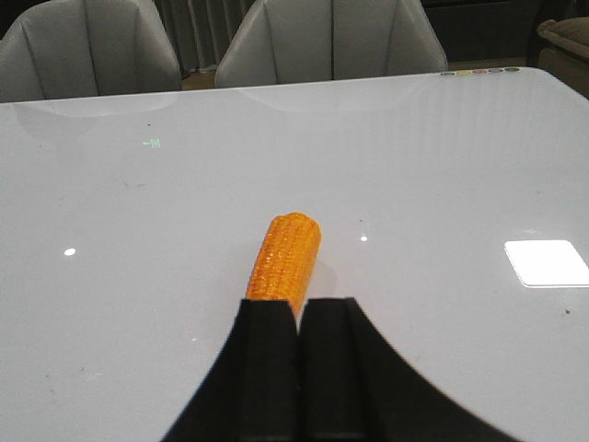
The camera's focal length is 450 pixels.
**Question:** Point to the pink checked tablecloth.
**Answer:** No pink checked tablecloth in view, so I can't say.

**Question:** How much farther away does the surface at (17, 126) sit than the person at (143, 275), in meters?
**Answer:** I'd need a view that shows the person, and this one doesn't.

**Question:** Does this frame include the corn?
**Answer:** yes

